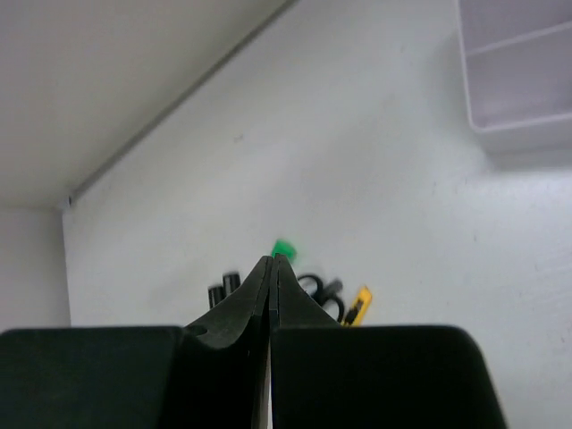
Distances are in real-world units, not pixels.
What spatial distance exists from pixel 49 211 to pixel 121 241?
0.323m

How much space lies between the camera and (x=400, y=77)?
1.159 feet

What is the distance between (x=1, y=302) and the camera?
2.177ft

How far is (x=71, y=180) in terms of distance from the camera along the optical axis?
28.08 inches

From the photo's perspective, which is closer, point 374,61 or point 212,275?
point 374,61

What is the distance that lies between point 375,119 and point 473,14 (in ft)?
0.430

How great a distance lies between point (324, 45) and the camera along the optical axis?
0.411 m

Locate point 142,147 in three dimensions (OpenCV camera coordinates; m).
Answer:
(-0.253, -0.122, 0.613)

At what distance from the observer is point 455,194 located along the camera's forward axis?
1.024 feet

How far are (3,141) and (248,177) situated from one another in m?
0.423

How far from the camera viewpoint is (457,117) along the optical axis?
0.318m

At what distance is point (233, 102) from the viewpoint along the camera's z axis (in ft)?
1.609

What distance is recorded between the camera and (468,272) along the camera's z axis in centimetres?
29.9

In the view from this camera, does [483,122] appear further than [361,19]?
No

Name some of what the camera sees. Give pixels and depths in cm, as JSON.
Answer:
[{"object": "pale compartmented container", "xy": [524, 71], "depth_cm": 24.3}]

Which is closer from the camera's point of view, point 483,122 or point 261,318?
point 261,318

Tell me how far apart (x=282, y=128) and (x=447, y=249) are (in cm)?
23.6

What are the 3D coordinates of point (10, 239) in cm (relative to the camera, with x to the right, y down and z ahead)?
(-57.3, 4.5, 72.1)
